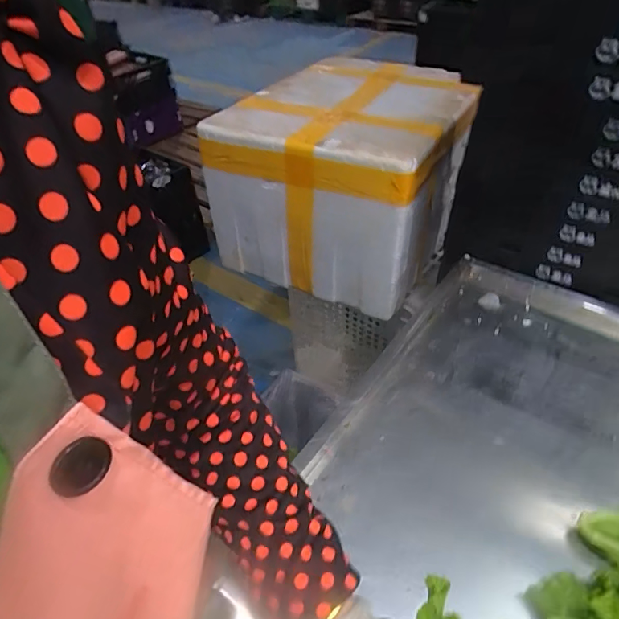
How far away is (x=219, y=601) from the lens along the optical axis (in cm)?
43.7

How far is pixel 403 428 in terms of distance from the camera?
57.3 cm

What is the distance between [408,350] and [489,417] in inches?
5.49

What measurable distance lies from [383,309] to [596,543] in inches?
22.22

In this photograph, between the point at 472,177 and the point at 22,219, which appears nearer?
the point at 22,219

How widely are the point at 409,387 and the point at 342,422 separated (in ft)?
0.373

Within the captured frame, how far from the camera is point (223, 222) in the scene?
3.303 ft

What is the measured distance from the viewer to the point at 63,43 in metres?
0.159

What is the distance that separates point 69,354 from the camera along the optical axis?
17.5 centimetres

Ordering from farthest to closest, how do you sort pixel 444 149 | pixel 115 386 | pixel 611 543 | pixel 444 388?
1. pixel 444 149
2. pixel 444 388
3. pixel 611 543
4. pixel 115 386

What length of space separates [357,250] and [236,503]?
622 millimetres

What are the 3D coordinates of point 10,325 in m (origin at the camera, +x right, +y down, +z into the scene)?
(-0.100, 0.005, 0.153)

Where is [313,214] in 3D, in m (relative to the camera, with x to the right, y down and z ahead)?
(0.007, -0.183, 0.879)

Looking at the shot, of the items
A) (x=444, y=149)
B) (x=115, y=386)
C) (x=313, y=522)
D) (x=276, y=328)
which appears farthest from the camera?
(x=276, y=328)

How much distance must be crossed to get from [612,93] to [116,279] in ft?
1.985

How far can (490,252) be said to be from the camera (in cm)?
75.8

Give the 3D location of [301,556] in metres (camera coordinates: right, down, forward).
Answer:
(-0.006, 0.175, 0.324)

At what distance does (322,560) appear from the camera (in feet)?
1.083

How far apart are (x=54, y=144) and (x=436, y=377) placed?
0.557 meters

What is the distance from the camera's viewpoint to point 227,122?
2.949 feet

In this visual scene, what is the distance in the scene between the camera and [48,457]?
17.0 cm

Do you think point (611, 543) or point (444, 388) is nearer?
point (611, 543)

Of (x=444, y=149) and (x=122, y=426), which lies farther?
(x=444, y=149)
